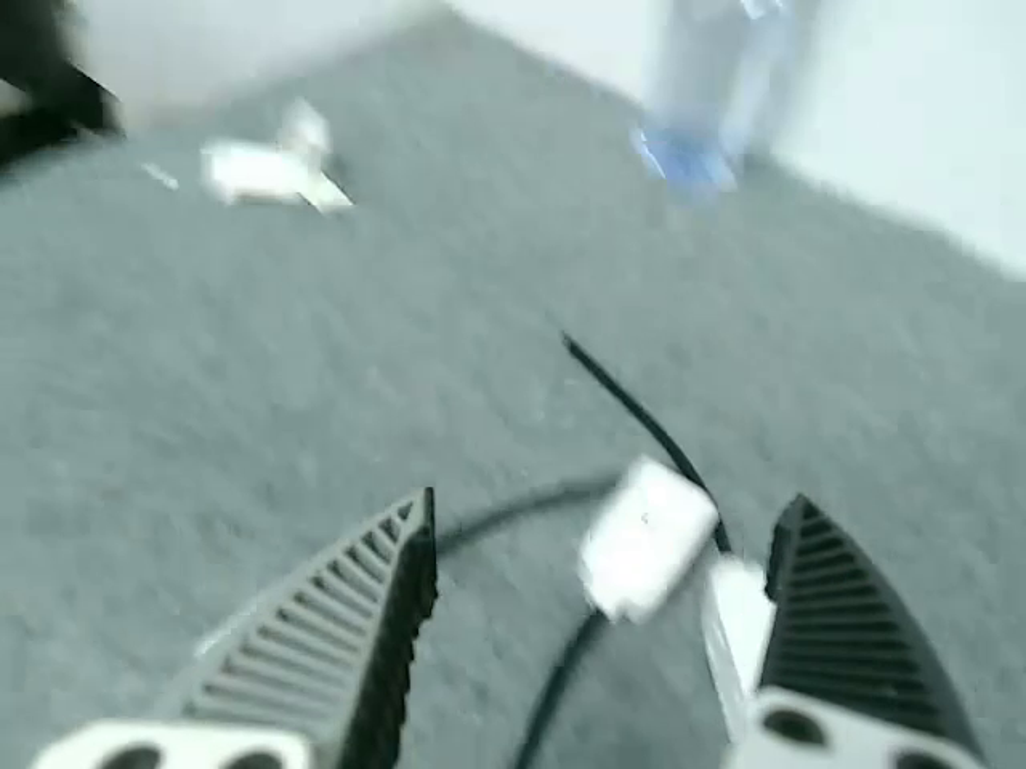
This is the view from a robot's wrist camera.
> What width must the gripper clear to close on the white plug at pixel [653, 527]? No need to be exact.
3 cm
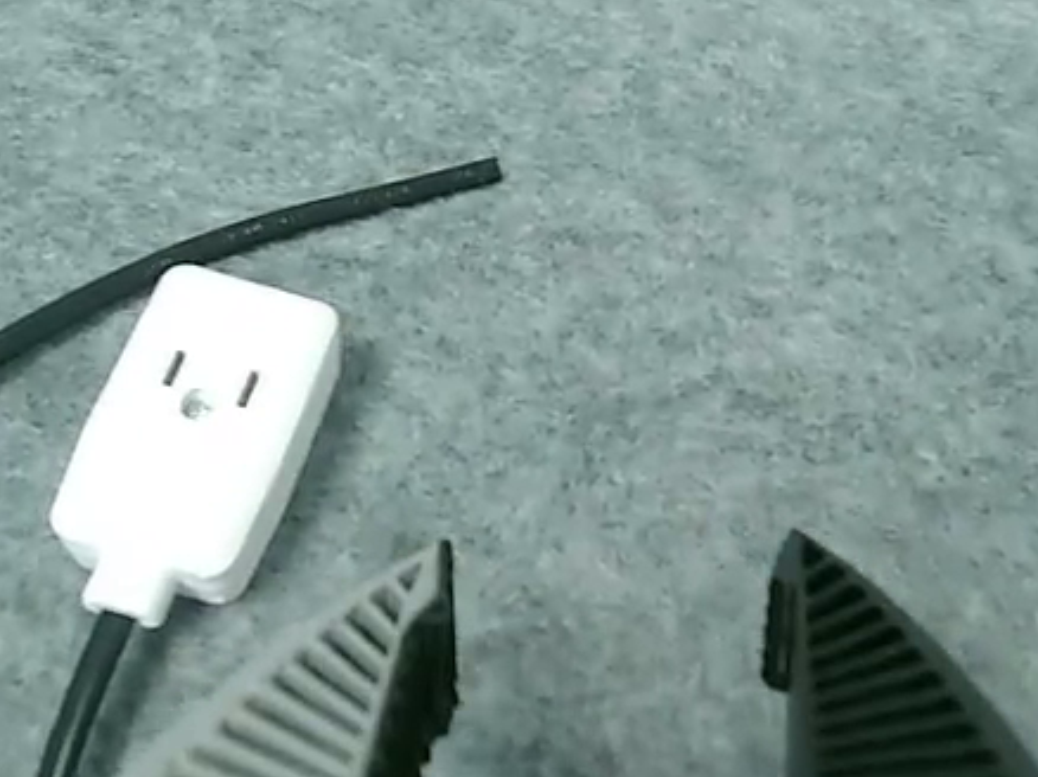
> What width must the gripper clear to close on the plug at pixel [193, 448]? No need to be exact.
3 cm
